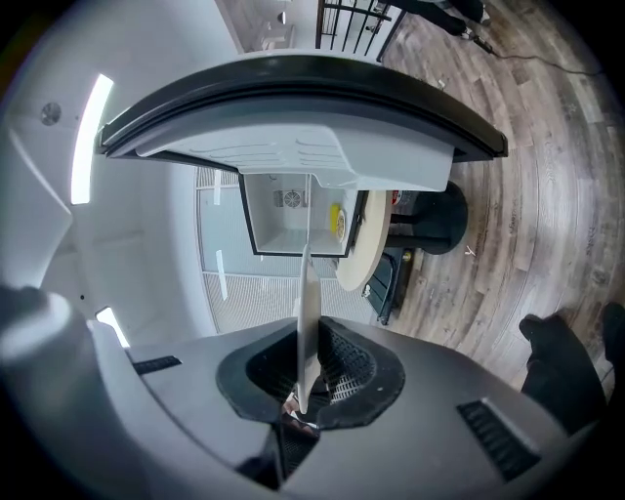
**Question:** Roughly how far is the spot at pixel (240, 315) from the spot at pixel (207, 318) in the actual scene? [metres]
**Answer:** about 0.67 metres

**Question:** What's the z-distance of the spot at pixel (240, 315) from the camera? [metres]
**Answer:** about 1.90 metres

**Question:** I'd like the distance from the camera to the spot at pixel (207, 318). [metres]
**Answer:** about 1.92 metres

